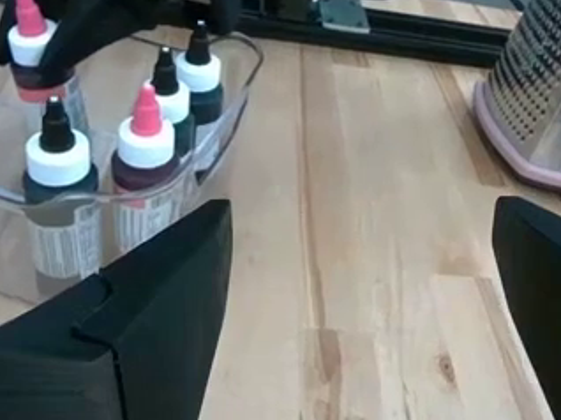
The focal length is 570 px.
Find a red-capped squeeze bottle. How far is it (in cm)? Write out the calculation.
Position in the image: (145, 161)
Endpoints: (111, 169), (176, 165)
Size in the image = sqrt((176 - 111)^2 + (169 - 165)^2) = 65 px
Actual size: about 3.2 cm
Distance = focal length * actual size / size in the image = 570 * 3.2 / 65 = 28.1 cm
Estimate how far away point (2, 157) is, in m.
0.388
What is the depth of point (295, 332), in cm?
32.0
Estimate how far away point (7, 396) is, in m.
0.042
